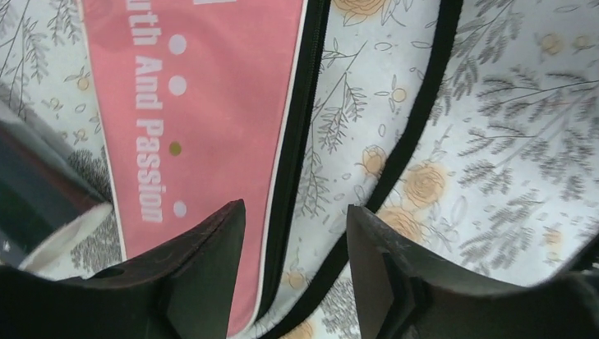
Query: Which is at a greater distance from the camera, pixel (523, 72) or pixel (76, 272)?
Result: pixel (76, 272)
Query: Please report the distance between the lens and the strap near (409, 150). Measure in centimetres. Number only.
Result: 24.0
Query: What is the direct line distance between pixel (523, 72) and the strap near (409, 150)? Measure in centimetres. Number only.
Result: 8.8
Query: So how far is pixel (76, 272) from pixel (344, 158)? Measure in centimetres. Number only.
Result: 22.5
